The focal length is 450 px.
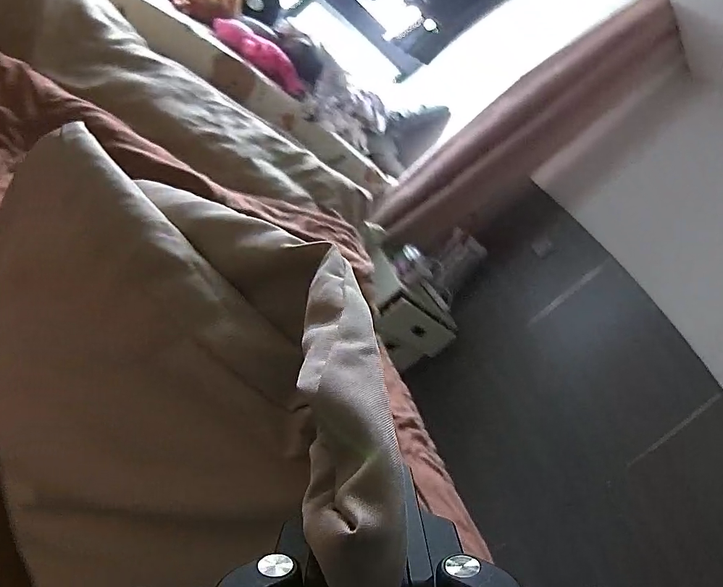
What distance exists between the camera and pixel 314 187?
3.830 ft

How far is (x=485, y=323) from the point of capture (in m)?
1.871

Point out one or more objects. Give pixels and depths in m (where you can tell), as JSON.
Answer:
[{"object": "pinkish curtain", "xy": [543, 100], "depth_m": 1.638}, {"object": "small white cabinet", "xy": [420, 324], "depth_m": 1.792}, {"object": "beige garment", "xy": [145, 368]}, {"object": "dark floor", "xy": [616, 440], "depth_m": 1.300}, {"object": "tan duvet", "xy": [188, 107], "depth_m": 0.945}]

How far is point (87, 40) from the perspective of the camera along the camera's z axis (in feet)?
2.481

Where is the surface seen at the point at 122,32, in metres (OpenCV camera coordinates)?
(-0.584, -0.680, 0.859)

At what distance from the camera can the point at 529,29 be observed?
1.909 metres

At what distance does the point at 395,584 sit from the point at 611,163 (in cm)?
217.9

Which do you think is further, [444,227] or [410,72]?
[410,72]

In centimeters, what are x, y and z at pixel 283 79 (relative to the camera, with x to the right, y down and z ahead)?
(-29.6, -84.1, 157.3)

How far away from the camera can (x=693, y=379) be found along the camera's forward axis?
1203 mm

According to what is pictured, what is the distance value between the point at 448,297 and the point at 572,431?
2.598ft

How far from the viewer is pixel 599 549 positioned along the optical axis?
115.7cm

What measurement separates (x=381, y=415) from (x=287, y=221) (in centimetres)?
91.5

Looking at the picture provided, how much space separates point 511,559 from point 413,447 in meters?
0.938

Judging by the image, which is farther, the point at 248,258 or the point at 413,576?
the point at 248,258

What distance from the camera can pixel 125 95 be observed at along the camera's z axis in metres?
0.822

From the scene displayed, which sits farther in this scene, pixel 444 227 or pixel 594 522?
pixel 444 227

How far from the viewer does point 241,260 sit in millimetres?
144
